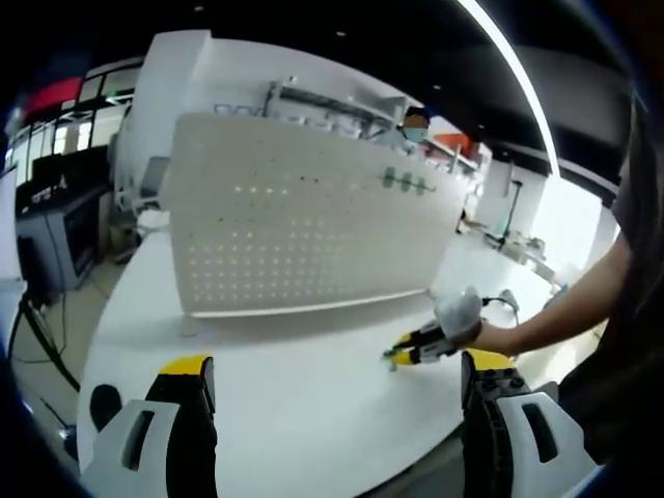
Q1. Quick one: depth of the white table at column 301, row 405? Answer in centimeters. Answer in a sentence.
A1. The camera is 27.2cm from the white table at column 301, row 405.

Q2. How much distance separates the camera from point column 406, row 429? Answer in centimeters. Tell me briefly.
A2. Depth: 25.0cm.

Q3. What's the camera depth reading for point column 234, row 419? Answer in centimeters. Answer in a sentence.
A3. Point column 234, row 419 sits about 21.8cm away.

